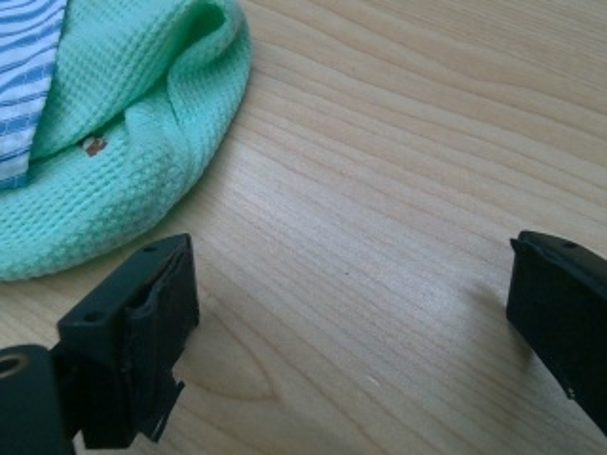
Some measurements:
Q: Depth of point (x=23, y=243) from the viewer in meters? Digits only.
A: 0.112
Q: Depth of point (x=374, y=334) from the viewer in meters? Digits only.
A: 0.103
Q: Depth of point (x=541, y=69) from the viewer in meters? Digits only.
A: 0.144
